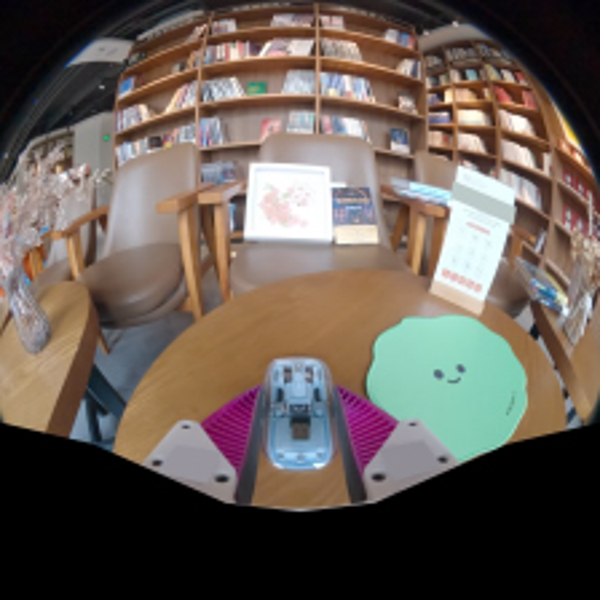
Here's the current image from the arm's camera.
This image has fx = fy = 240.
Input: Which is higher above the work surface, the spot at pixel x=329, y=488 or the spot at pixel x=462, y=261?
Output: spot at pixel x=462, y=261
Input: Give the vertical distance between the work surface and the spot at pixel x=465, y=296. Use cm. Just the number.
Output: 1.6
